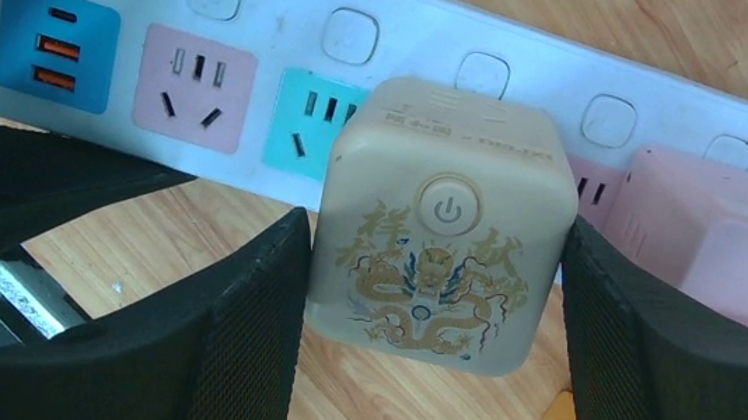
Q: left or right of the jaws: the pink adapter
Format: JSON
A: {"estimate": "right"}
Q: how far from the beige cube plug are the gripper tips right now
Report lengths in centimeters. Round it. Format: JSON
A: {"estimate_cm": 2}
